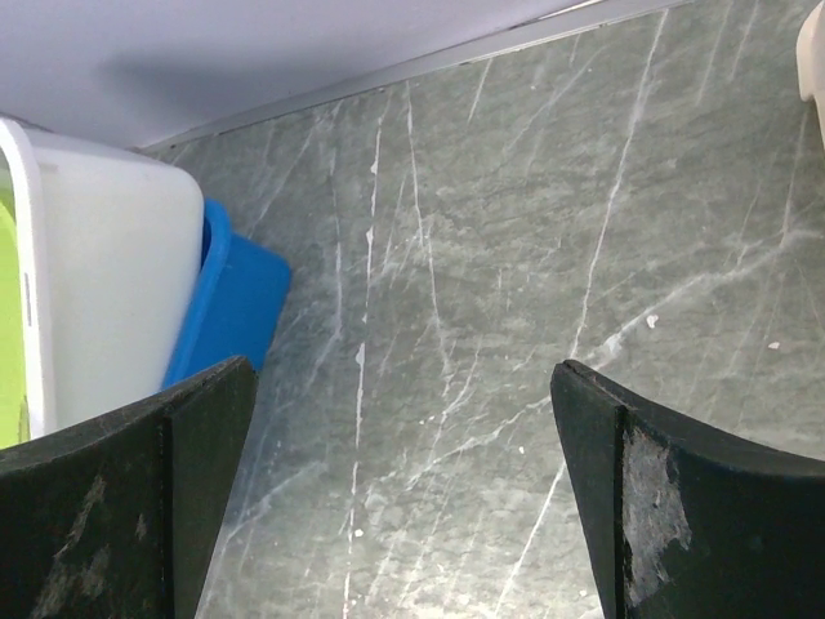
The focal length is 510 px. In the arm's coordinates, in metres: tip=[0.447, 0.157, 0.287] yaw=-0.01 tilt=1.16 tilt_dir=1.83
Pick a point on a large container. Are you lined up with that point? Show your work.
Large container: pixel (110, 218)
Going straight down, the gripper lands at: (602, 392)
Error right in the image ~ -0.290 m
Error up in the image ~ 0.118 m
Image right, in the arm's axes = (cos(yaw), sin(yaw)) = (cos(-0.01), sin(-0.01)) = (1.000, -0.010)
Image up, in the arm's axes = (-sin(yaw), cos(yaw)) = (0.010, 1.000)
Move = error right * image right + error up * image up = -0.290 * (1.000, -0.010) + 0.118 * (0.010, 1.000) = (-0.289, 0.121) m
Target = tip + move = (0.447, 0.157) + (-0.289, 0.121) = (0.158, 0.278) m
Distance to move = sqrt((-0.289)**2 + 0.121**2) = 0.313 m
Lined up (within 0.02 m)? 0.313 >= 0.02, so no
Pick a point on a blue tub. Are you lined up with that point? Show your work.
Blue tub: pixel (241, 286)
Going straight down, the gripper lands at: (602, 392)
Error right in the image ~ -0.309 m
Error up in the image ~ 0.099 m
Image right, in the arm's axes = (cos(yaw), sin(yaw)) = (cos(-0.01), sin(-0.01)) = (1.000, -0.010)
Image up, in the arm's axes = (-sin(yaw), cos(yaw)) = (0.010, 1.000)
Move = error right * image right + error up * image up = -0.309 * (1.000, -0.010) + 0.099 * (0.010, 1.000) = (-0.308, 0.102) m
Target = tip + move = (0.447, 0.157) + (-0.308, 0.102) = (0.139, 0.259) m
Distance to move = sqrt((-0.308)**2 + 0.102**2) = 0.324 m
Lined up (within 0.02 m)? 0.324 >= 0.02, so no
